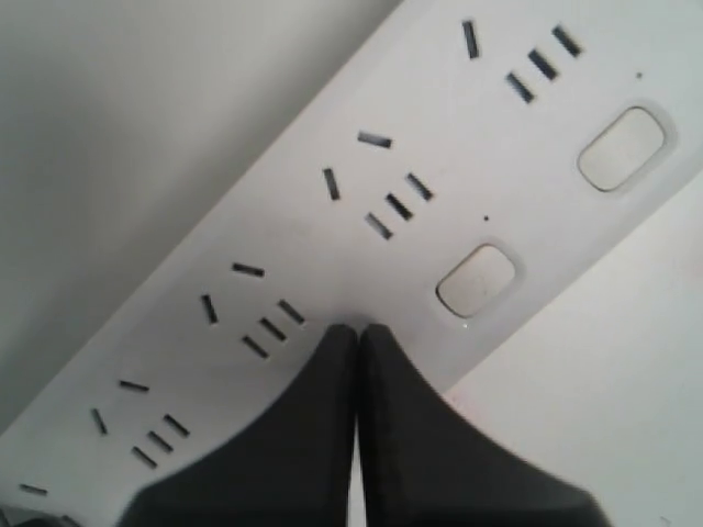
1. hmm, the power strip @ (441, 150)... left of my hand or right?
right
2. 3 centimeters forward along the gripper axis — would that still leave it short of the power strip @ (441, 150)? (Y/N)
N
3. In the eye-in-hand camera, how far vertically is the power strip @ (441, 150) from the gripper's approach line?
up: 5.1 centimeters
